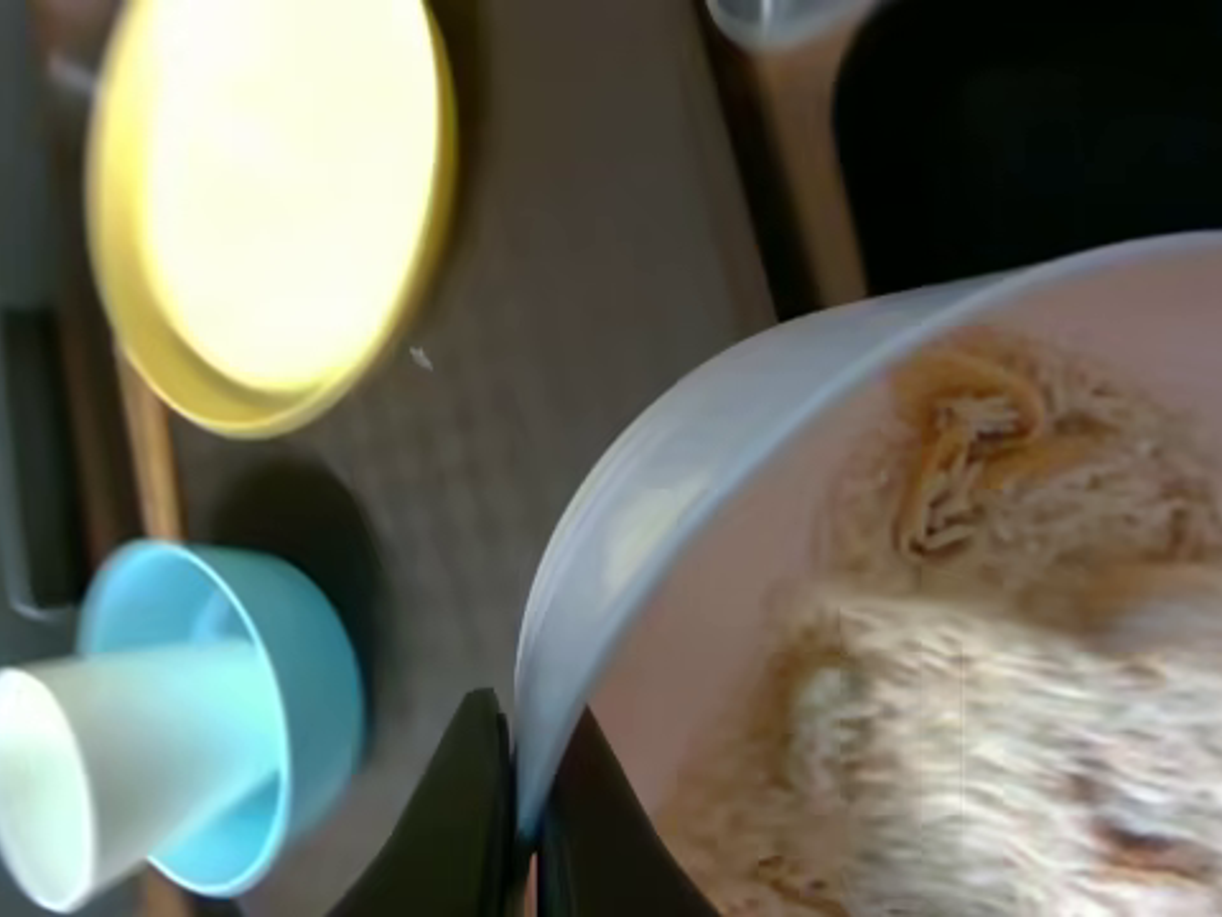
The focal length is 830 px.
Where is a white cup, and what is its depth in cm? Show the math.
Position in the image: (126, 737)
Opposite edges: (115, 656), (146, 857)
Size in the image = √((146 - 115)² + (857 - 656)²) = 203 px
Real size ≈ 6.3 cm
Depth = focal length × real size / size in the image = 830 × 6.3 / 203 = 25.8 cm
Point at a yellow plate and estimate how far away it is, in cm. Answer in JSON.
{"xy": [273, 143], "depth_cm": 29.9}
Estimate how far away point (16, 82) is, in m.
0.40
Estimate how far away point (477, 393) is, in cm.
25.3
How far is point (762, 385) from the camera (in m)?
0.09
